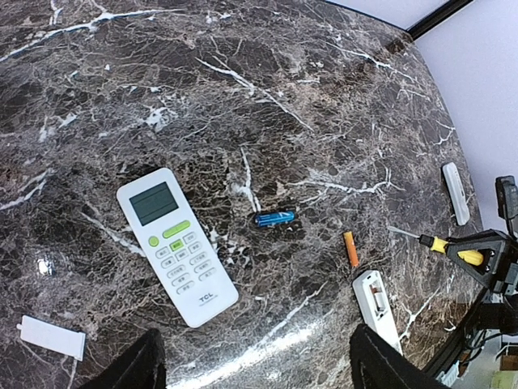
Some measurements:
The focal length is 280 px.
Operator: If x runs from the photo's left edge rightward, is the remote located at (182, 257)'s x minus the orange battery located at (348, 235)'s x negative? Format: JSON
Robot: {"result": "yes"}
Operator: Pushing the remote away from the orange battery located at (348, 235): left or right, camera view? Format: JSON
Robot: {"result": "left"}
